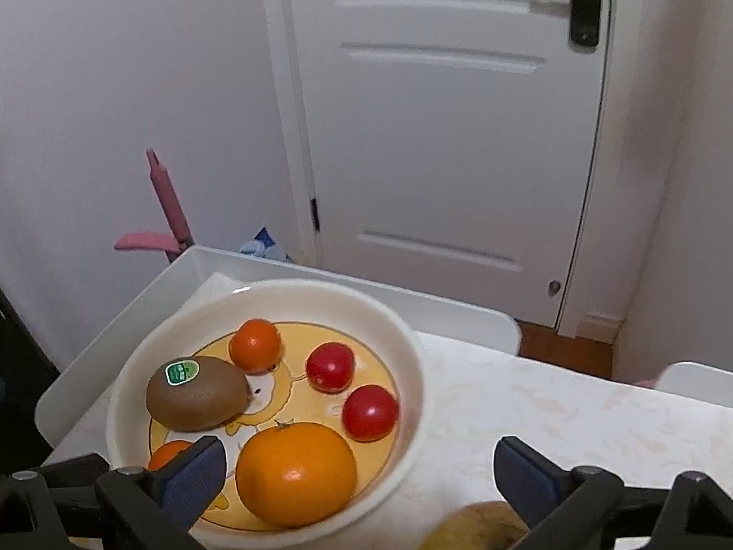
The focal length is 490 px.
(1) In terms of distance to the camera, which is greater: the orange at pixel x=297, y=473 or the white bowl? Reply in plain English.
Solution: I'd go with the white bowl.
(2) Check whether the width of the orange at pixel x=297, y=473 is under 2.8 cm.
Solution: no
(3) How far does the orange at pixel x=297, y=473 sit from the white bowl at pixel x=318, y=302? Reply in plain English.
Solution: Close to 15.7 cm.
